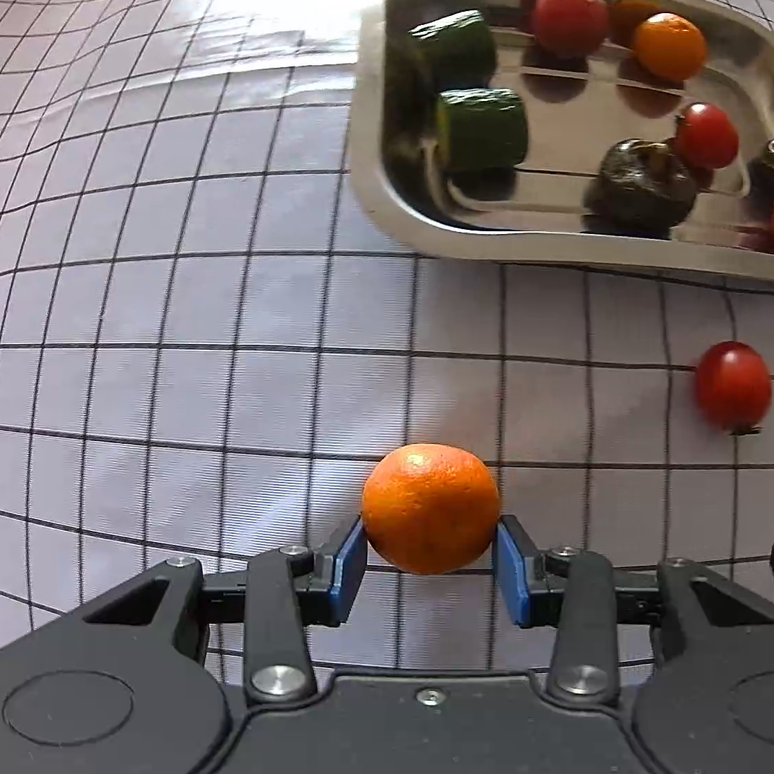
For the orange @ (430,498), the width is 3.9 centimeters.
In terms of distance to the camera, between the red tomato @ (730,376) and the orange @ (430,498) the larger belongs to the red tomato.
